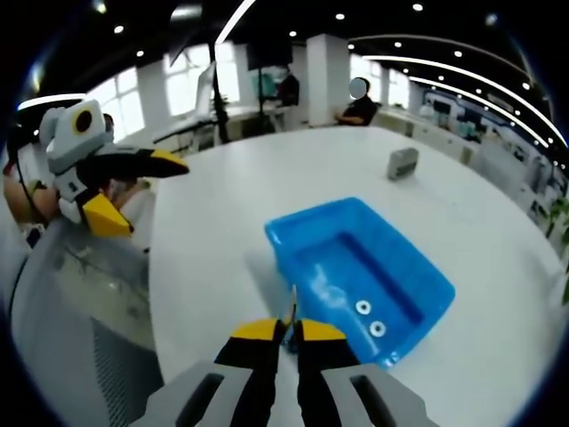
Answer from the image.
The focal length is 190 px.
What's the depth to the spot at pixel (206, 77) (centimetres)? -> Roughly 55.9 cm
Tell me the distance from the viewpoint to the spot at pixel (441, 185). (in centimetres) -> Roughly 37.3 cm
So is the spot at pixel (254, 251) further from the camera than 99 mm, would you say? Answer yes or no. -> Yes
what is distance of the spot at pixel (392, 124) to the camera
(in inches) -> Roughly 103.6 in
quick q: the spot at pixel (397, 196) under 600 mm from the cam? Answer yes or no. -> Yes
